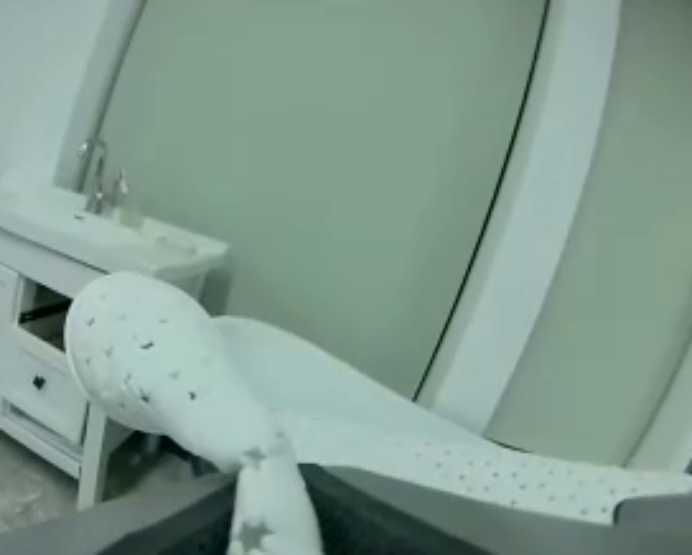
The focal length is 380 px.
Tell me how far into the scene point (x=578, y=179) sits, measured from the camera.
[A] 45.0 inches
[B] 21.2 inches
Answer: A
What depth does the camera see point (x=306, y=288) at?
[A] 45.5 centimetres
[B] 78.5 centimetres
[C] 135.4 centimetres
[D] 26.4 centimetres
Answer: C
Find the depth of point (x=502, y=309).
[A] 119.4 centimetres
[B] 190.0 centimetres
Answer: A
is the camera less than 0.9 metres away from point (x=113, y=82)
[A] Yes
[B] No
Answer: B
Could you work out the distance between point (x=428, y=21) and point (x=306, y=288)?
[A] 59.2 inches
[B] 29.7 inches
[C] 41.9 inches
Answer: C
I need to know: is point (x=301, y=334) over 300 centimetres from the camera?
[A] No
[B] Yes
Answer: A
